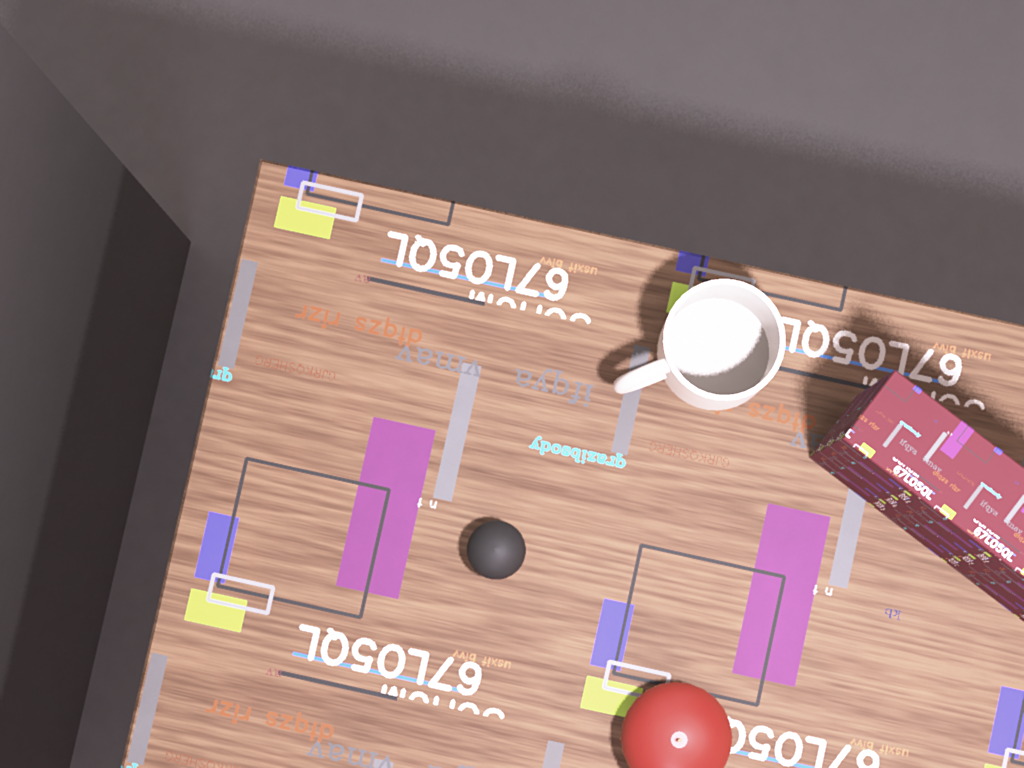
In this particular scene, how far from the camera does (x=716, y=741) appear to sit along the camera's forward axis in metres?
1.869

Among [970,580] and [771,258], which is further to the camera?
[771,258]

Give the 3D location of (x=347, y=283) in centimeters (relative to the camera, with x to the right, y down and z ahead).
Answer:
(-11.2, -6.8, 195.4)

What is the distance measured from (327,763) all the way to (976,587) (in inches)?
17.82

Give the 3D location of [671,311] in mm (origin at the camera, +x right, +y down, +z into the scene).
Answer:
(103, -47, 1862)

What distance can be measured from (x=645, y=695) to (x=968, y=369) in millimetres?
315

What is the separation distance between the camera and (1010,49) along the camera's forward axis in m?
2.704

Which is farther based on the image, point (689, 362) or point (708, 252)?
point (708, 252)

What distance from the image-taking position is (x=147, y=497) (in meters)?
2.672

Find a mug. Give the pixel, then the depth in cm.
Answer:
[715,347], 194.6 cm

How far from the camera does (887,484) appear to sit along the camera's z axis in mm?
1786

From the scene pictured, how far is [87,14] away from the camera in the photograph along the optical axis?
2.710 meters

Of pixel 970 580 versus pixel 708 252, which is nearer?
pixel 970 580

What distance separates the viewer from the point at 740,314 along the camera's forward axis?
194.8 centimetres

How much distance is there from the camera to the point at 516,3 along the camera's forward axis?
2.709 m

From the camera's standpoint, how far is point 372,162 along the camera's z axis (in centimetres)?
269.7

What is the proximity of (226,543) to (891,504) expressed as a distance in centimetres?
44.7

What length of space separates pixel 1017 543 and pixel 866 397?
14.6 centimetres
